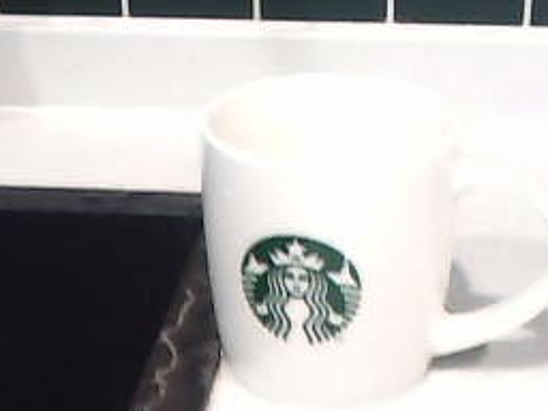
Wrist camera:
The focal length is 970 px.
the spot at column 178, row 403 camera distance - 12.9 in
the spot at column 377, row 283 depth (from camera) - 11.9 in
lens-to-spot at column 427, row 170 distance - 11.5 in
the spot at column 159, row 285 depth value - 18.1 in
